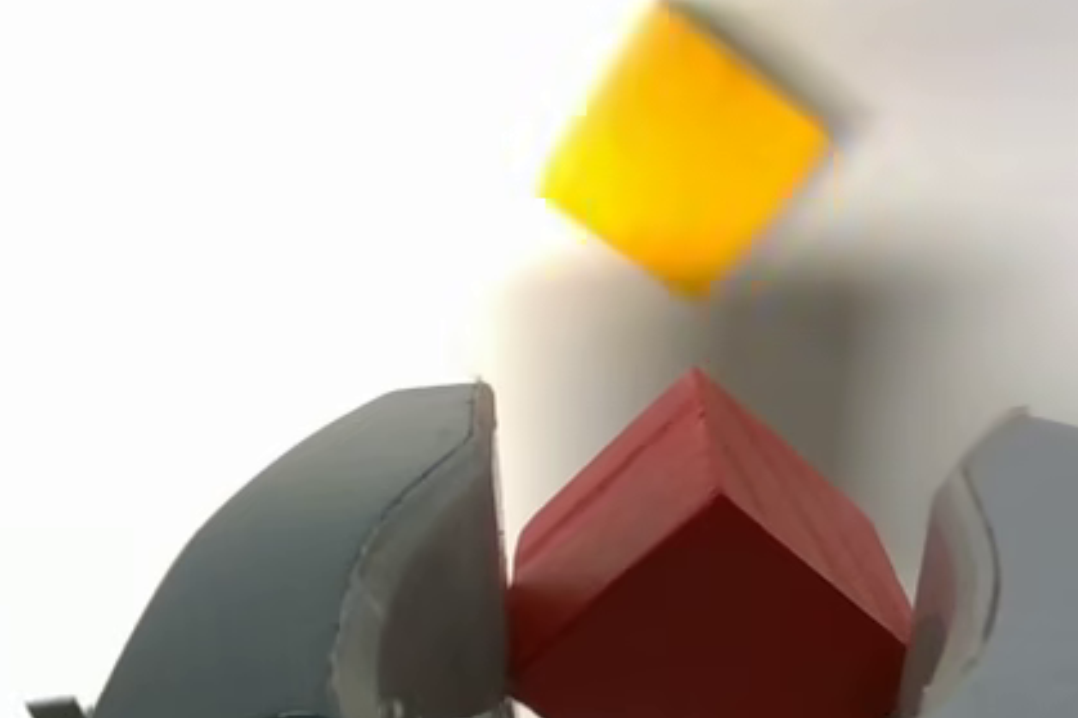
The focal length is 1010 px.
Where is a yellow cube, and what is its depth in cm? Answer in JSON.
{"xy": [685, 158], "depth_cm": 18.6}
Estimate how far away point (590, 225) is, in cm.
19.4
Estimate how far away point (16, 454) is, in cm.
28.6
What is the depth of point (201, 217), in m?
0.24
